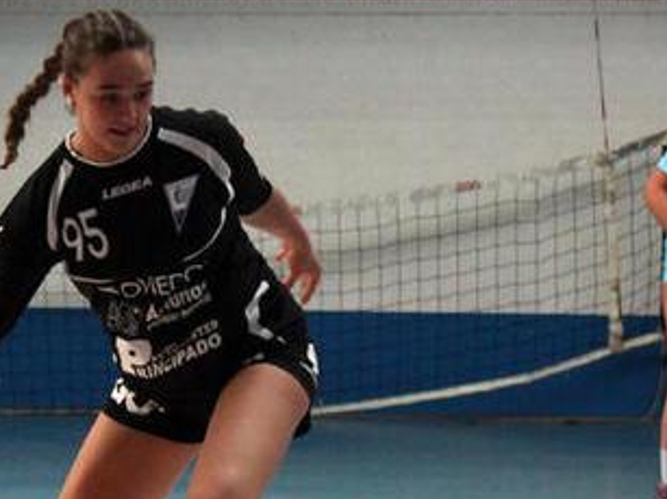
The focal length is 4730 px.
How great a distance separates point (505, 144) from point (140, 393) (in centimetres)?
1828

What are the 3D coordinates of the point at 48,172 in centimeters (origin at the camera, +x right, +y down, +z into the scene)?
(-65, -18, 1082)

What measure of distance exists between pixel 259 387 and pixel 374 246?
61.0ft

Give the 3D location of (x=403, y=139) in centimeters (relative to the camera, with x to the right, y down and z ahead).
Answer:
(43, -68, 2941)

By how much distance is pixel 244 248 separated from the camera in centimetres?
1130

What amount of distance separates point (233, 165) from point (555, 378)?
59.4 ft

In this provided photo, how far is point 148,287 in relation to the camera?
1091cm

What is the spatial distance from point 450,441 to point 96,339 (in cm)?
384

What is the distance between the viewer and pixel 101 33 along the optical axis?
33.7ft

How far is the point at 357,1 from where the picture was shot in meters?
29.3

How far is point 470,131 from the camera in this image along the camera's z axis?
29283 millimetres

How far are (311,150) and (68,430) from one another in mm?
2874

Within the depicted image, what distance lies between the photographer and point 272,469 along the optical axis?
1077 centimetres

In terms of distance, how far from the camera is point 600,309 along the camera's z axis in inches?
1141

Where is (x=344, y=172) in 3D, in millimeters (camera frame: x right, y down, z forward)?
(68, -481, 29508)

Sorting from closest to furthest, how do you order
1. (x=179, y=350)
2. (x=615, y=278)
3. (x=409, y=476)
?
(x=179, y=350), (x=409, y=476), (x=615, y=278)

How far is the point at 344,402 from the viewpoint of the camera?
2948cm

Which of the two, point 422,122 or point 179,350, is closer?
point 179,350

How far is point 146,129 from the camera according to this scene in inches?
425

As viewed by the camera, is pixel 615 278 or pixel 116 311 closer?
pixel 116 311

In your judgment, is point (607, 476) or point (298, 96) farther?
point (298, 96)

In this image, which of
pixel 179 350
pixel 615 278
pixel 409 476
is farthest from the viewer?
pixel 615 278

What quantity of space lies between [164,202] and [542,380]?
18487 mm
